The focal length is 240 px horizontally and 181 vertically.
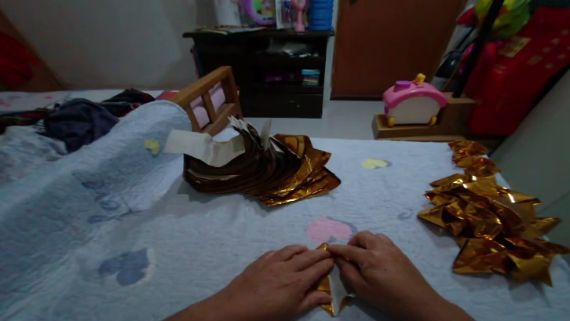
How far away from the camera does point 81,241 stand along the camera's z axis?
376 millimetres

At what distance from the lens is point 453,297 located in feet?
0.817

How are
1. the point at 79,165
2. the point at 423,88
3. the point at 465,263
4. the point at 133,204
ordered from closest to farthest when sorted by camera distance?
the point at 465,263 < the point at 79,165 < the point at 133,204 < the point at 423,88

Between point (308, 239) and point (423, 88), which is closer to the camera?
point (308, 239)

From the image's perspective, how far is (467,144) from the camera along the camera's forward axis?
54.7 cm

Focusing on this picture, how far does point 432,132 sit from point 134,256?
123.4cm

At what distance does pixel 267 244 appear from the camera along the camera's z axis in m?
0.331

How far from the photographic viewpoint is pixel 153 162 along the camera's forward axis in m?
0.568

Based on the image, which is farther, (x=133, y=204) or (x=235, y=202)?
(x=133, y=204)

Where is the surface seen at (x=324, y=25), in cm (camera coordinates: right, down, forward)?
(24.4, -105.4, 164.0)

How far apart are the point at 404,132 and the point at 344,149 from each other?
70.5 cm

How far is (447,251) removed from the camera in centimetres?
30.4

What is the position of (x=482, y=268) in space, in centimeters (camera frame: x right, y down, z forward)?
(24.1, 17.4, 25.9)

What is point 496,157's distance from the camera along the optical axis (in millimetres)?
981

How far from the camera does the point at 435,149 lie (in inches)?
21.69

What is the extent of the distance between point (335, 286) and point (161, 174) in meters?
0.500

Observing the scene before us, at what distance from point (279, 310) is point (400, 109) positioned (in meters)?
1.078

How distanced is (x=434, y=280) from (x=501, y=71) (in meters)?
1.074

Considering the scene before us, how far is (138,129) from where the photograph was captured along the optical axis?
540 mm

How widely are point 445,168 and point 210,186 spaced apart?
0.468m

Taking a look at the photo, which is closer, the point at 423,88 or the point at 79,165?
the point at 79,165

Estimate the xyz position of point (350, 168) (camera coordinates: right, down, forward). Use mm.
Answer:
(136, 25, 495)

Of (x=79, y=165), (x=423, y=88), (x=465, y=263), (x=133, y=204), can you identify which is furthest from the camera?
(x=423, y=88)
